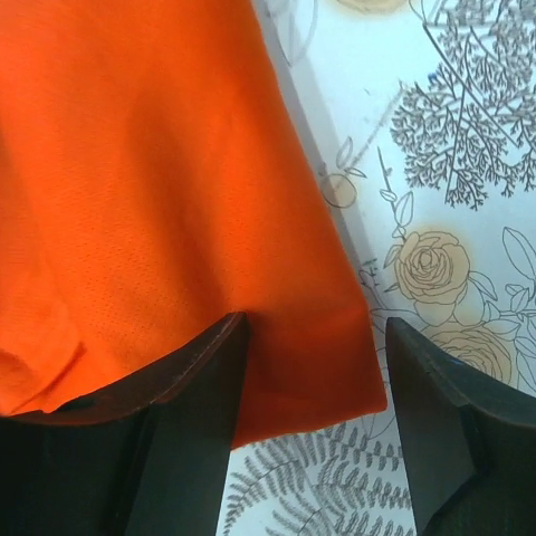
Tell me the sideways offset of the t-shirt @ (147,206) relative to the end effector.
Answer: For the t-shirt @ (147,206): 54 mm left.
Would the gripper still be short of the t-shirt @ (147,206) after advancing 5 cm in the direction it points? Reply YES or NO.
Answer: NO
